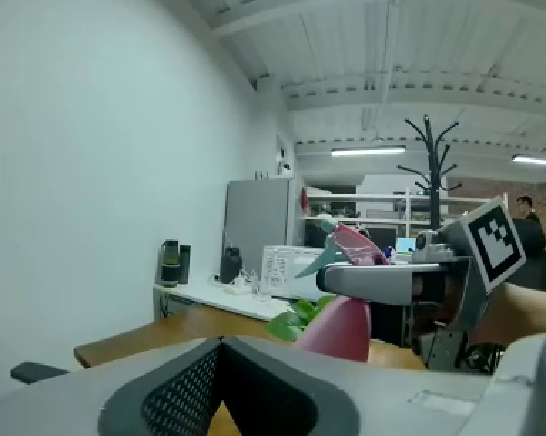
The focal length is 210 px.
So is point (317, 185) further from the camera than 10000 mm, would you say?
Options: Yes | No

No

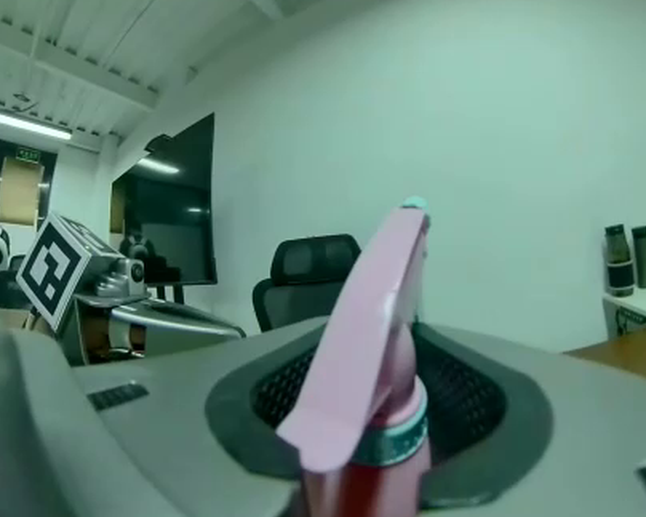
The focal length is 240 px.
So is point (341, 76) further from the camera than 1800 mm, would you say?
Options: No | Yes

No

